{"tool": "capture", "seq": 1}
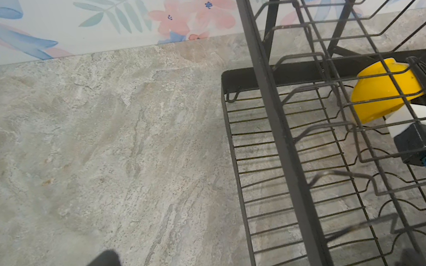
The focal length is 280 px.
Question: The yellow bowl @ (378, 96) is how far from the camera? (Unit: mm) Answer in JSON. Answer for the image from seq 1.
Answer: {"estimate_mm": 315}

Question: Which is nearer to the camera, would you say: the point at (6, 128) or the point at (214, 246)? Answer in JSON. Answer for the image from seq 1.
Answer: {"estimate": "point at (214, 246)"}

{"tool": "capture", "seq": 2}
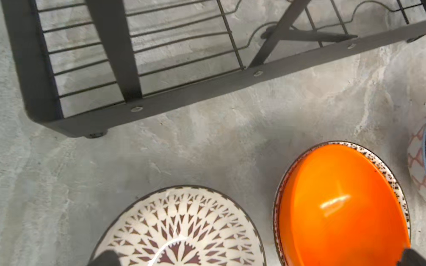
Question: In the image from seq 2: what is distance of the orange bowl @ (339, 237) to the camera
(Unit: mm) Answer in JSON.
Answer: {"estimate_mm": 224}

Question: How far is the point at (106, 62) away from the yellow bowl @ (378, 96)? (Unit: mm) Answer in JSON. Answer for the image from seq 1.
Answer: {"estimate_mm": 413}

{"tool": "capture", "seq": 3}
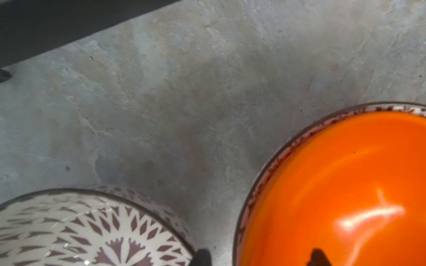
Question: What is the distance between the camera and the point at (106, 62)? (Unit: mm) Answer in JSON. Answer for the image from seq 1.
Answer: {"estimate_mm": 487}

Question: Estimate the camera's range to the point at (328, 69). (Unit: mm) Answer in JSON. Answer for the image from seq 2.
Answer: {"estimate_mm": 299}

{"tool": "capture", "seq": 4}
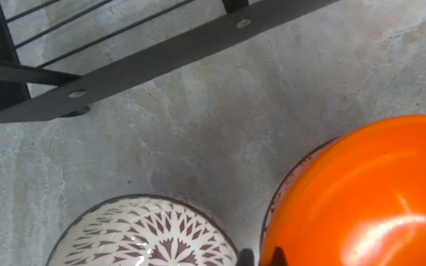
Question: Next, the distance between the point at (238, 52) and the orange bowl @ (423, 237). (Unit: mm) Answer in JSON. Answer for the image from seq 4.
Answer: {"estimate_mm": 147}

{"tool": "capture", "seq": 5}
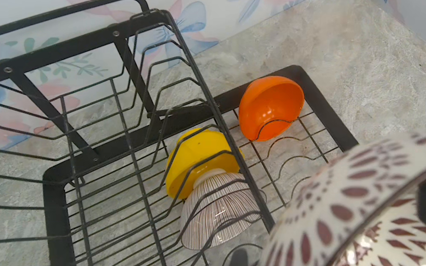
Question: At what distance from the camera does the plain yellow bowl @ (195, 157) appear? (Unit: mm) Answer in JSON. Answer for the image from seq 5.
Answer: {"estimate_mm": 361}

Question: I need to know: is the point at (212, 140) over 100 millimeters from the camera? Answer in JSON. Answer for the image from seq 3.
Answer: {"estimate": true}

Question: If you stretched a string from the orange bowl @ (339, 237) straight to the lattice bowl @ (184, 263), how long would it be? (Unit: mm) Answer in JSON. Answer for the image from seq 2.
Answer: {"estimate_mm": 125}

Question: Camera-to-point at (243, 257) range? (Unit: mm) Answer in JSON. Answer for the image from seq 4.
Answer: {"estimate_mm": 91}

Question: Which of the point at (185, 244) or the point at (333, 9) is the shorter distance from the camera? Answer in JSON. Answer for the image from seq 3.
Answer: {"estimate": "point at (185, 244)"}

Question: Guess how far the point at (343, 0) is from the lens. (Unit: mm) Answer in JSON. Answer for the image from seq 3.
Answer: {"estimate_mm": 146}

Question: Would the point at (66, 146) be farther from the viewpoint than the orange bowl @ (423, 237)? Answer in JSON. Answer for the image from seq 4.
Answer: {"estimate": true}

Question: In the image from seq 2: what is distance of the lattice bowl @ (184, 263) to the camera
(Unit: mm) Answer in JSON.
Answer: {"estimate_mm": 245}

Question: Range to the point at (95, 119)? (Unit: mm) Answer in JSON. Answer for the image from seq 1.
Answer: {"estimate_mm": 440}

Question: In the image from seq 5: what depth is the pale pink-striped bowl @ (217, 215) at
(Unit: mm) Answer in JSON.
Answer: {"estimate_mm": 420}

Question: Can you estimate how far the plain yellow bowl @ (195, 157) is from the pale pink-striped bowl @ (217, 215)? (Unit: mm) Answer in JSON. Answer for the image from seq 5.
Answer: {"estimate_mm": 103}

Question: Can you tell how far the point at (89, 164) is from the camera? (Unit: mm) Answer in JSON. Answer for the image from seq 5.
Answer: {"estimate_mm": 451}

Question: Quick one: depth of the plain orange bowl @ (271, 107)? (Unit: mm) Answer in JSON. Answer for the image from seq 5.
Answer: {"estimate_mm": 453}

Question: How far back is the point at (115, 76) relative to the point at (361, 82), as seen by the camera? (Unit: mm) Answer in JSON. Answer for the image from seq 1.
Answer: {"estimate_mm": 134}

